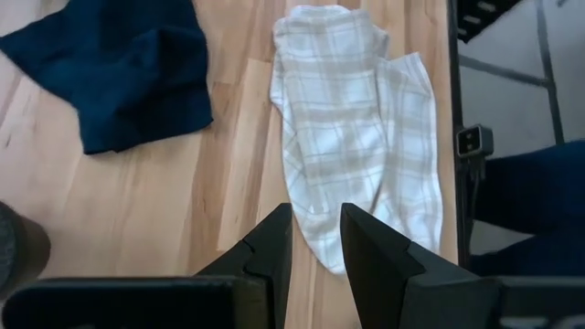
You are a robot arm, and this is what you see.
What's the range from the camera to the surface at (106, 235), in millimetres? 347 millimetres.
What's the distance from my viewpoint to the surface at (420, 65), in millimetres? 510 millimetres.
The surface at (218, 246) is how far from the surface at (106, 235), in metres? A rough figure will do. 0.13 metres.
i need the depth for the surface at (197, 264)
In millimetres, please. 365 millimetres.
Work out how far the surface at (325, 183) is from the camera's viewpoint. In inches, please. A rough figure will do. 16 inches.
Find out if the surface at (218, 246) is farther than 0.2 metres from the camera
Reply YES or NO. YES.
